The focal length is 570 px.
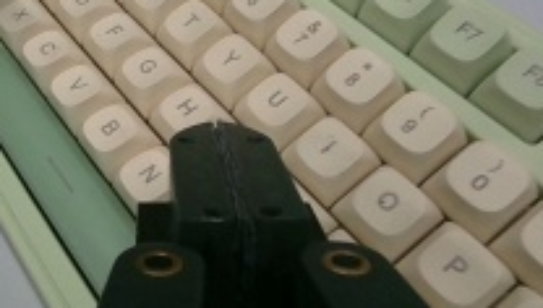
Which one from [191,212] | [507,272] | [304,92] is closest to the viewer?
[191,212]

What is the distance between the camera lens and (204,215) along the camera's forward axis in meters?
0.075

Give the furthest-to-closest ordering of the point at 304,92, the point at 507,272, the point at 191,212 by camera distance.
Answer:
the point at 304,92 > the point at 507,272 > the point at 191,212

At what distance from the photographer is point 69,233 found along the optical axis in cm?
13.7

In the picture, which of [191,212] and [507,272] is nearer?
[191,212]

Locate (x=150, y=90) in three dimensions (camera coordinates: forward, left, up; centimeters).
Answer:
(15.4, 3.4, 1.8)

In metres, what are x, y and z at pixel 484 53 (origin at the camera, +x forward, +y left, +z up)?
(0.148, -0.050, 0.025)

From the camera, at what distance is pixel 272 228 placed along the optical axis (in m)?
0.074

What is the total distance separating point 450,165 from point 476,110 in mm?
21

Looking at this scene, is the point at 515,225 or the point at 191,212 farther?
the point at 515,225

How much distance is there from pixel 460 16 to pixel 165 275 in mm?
116

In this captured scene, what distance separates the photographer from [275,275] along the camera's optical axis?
7.6 centimetres

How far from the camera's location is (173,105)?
0.151 m

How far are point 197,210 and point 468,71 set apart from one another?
0.097 meters

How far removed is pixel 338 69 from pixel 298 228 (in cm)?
8.3

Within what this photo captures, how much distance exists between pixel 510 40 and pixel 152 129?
9.3 cm

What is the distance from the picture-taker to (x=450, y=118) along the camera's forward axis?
0.141 meters

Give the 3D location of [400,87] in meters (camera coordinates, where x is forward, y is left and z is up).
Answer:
(0.150, -0.031, 0.017)

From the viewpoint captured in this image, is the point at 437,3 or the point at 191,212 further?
the point at 437,3

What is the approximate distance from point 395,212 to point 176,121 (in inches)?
2.29

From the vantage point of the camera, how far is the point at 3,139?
0.152 metres

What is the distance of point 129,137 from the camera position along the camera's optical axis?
0.147 meters

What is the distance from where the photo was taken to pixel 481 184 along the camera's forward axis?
0.134m
